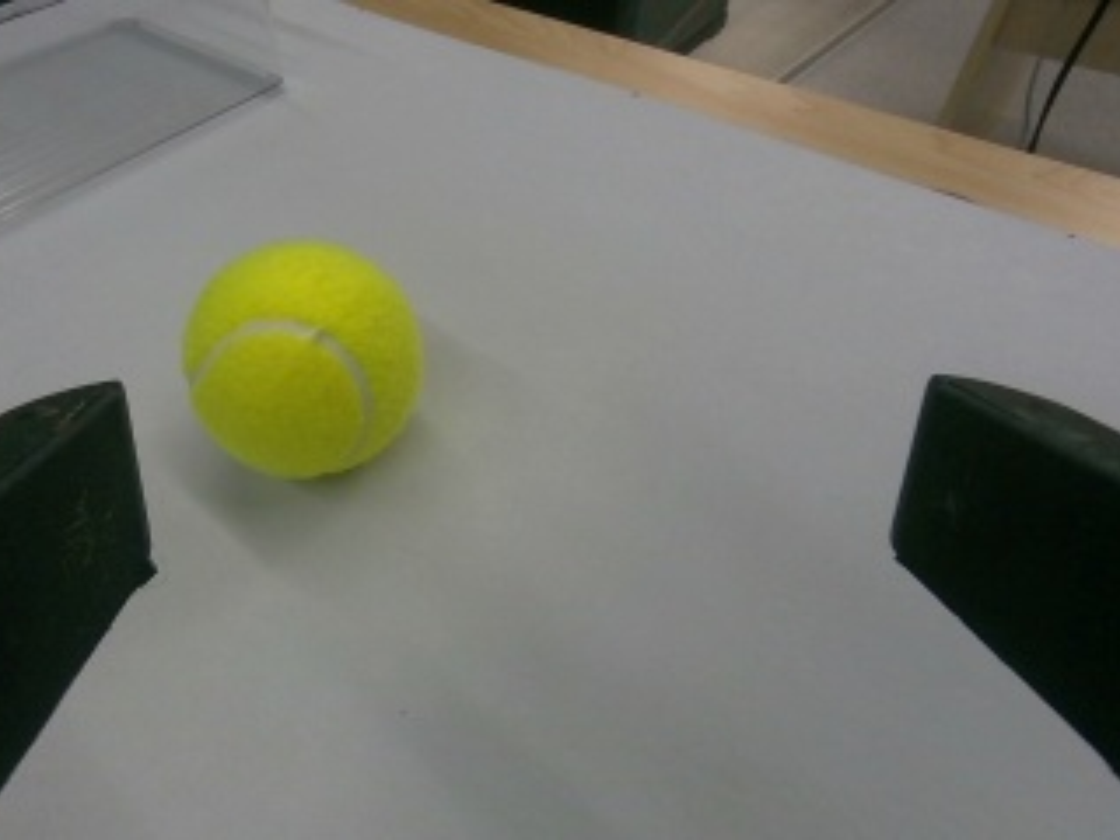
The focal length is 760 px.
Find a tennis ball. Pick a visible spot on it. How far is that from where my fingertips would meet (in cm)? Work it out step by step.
Where the fingertips would meet: at (523, 478), depth ≈ 11.2 cm
Tennis ball: at (302, 348), depth ≈ 18.6 cm
Ahead = object depth − fingertip depth = 18.6 − 11.2 = 7.4 cm
Right of the fingertips ≈ -4.8 cm
Down from the fingertips ≈ -2.6 cm
Distance = √(ahead² + right² + down²) = √(7.4² + (-4.8)² + (-2.6)²) = 9.2 cm
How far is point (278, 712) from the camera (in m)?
0.18
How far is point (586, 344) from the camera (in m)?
0.26
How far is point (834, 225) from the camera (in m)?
0.30
